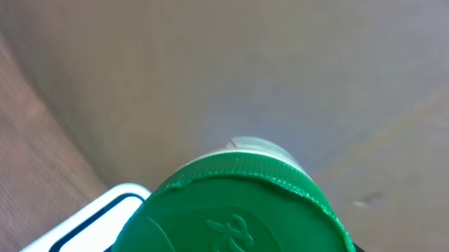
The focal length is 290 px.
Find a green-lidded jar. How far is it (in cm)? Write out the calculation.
Location: (232, 245)
Opposite edges: (126, 224), (341, 224)
Size in pixels = 341 − 126 = 215 px
True size ≈ 5.2 cm
Depth = focal length × true size / size in pixels = 290 × 5.2 / 215 = 7.0 cm
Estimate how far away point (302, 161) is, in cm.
23.8
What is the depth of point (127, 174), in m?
0.330
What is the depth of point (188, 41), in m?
0.258
